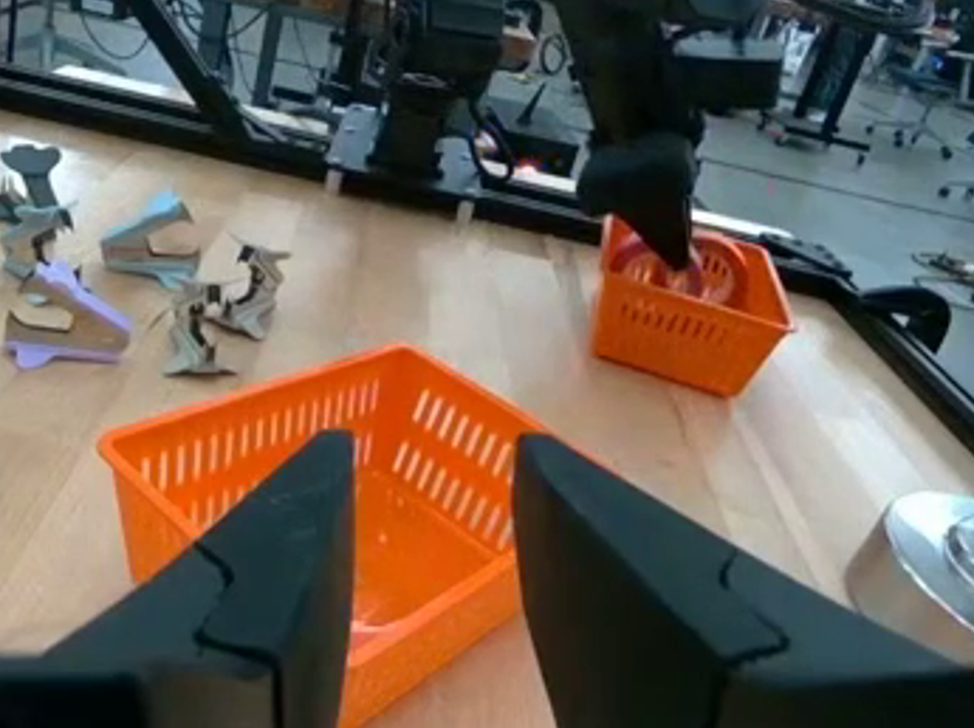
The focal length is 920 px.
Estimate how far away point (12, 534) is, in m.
0.316
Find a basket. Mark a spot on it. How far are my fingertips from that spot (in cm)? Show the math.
Where the fingertips would meet: pixel (445, 476), depth ≈ 10.9 cm
Basket: pixel (678, 337), depth ≈ 52.6 cm
Ahead = object depth − fingertip depth = 52.6 − 10.9 = 41.7 cm
Right of the fingertips ≈ 17.5 cm
Down from the fingertips ≈ -0.9 cm
Total distance = √(ahead² + right² + down²) = √(41.7² + 17.5² + (-0.9)²) = 45.2 cm
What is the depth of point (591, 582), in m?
0.078
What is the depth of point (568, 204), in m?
0.771
